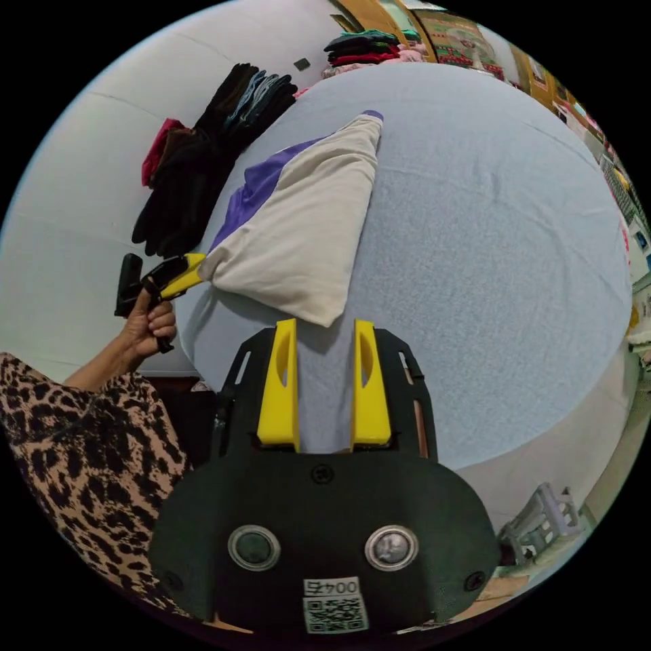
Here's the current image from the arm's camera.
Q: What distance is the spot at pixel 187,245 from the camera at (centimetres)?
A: Looks like 61.9 cm.
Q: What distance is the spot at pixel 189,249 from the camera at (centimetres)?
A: Looks like 63.9 cm.
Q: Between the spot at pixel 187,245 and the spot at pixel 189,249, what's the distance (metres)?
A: 0.023 m or so.
